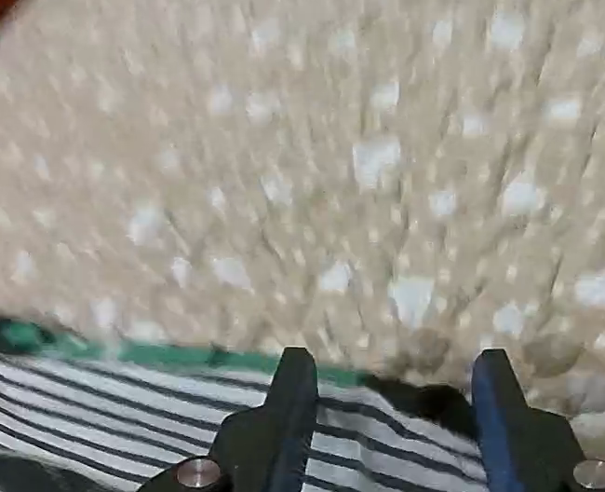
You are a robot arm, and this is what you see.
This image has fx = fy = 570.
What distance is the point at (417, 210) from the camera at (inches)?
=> 6.5 inches
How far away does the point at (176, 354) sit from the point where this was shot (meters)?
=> 0.177 meters
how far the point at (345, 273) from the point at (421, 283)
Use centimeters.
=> 2.4 centimeters
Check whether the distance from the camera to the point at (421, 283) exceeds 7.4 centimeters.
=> yes
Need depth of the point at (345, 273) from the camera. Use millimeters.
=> 168 millimeters
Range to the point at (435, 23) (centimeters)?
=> 19.4 centimeters
